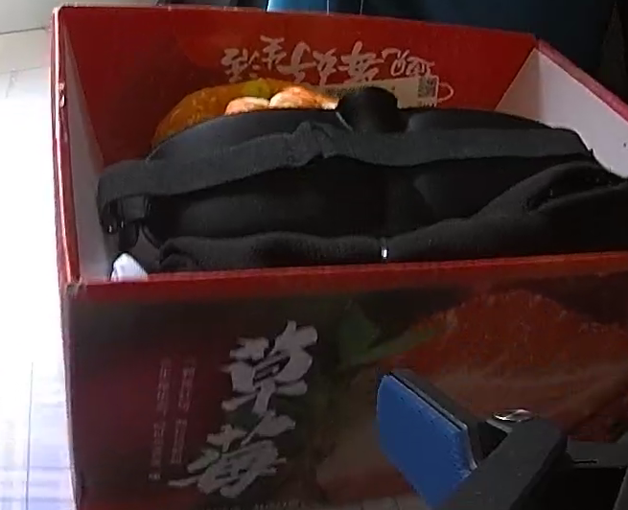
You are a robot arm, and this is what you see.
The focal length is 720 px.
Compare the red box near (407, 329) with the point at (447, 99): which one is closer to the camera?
the red box near (407, 329)
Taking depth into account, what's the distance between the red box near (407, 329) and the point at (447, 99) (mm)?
263 mm
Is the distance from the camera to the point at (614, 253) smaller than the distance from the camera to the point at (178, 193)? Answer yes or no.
yes
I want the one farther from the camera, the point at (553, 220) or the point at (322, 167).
the point at (322, 167)
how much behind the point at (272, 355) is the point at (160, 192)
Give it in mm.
75 mm
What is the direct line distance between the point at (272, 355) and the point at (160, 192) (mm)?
107 mm
